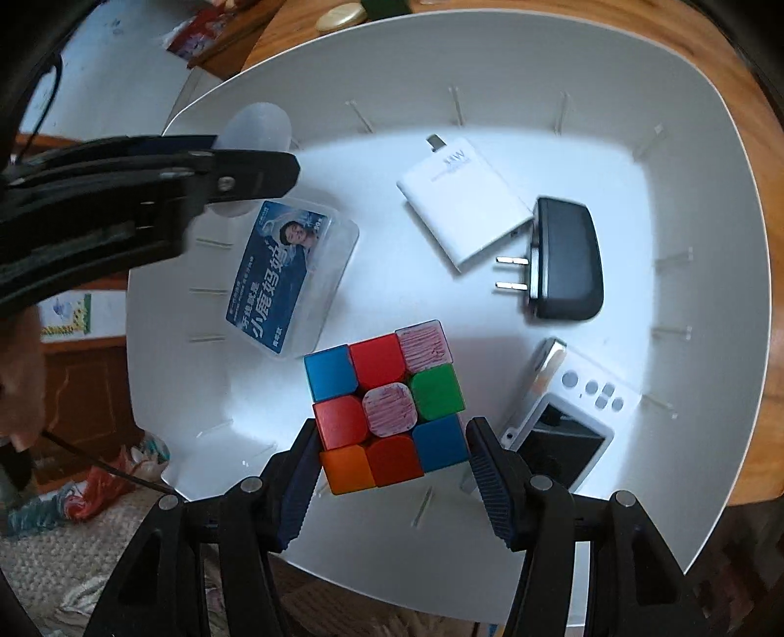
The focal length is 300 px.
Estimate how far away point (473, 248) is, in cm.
12.4
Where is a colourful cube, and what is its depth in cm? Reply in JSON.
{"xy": [439, 441], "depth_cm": 9.6}
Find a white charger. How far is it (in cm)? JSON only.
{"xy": [455, 191], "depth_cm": 12.3}
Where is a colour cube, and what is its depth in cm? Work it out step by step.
Pixel: (387, 397)
Edges: (317, 428), (460, 389)
Apparent span = √((460 − 317)² + (428 − 389)²) = 148 px
True span ≈ 5.0 cm
Depth = focal length × true span / apparent span = 300 × 5.0 / 148 = 10.1 cm
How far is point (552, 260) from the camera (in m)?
0.116
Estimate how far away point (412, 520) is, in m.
0.143
